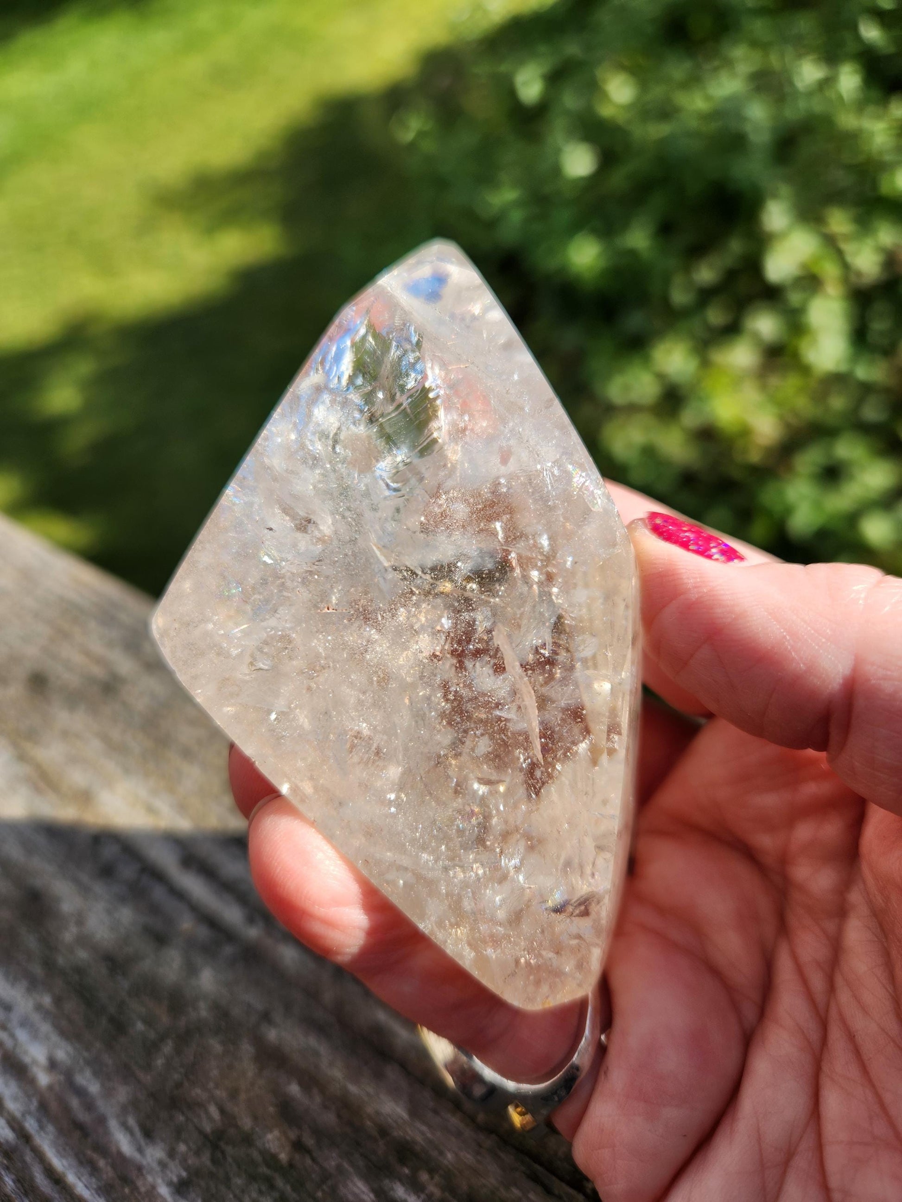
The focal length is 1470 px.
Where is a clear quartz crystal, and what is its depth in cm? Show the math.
Position in the image: (429, 626)
Endpoints: (357, 302), (520, 1005)
Size in the image = sqrt((520 - 357)^2 + (1005 - 302)^2) = 722 px
True size: about 7.4 cm
Depth = focal length * true size / size in the image = 1470 * 7.4 / 722 = 15.1 cm
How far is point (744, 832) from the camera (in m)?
0.168
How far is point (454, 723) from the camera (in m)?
0.148
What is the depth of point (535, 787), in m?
0.148
